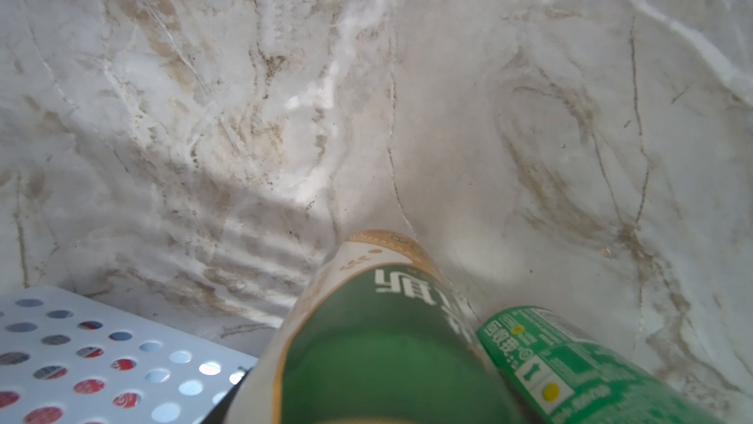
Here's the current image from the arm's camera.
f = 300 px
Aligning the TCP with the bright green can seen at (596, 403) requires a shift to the right.
